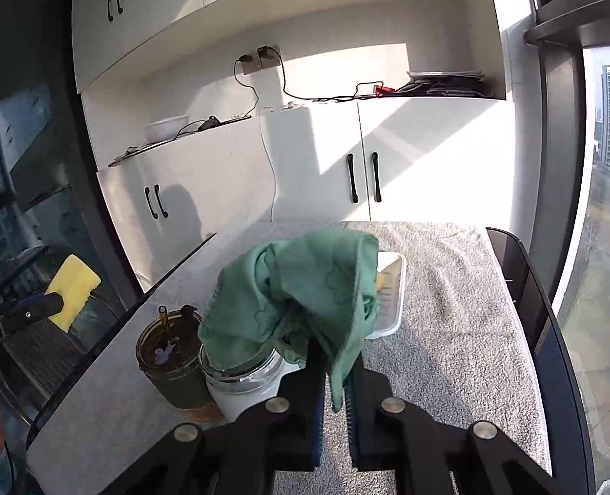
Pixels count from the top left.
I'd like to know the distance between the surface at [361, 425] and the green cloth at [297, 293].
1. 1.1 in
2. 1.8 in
2. 1.8 in
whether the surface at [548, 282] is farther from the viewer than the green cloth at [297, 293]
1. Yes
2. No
1. Yes
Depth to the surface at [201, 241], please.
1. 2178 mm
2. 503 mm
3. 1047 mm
3. 1047 mm
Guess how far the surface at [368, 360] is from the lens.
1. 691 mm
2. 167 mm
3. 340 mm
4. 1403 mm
3. 340 mm
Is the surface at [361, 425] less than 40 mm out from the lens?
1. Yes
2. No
2. No
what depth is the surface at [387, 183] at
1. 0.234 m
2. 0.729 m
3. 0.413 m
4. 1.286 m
2. 0.729 m
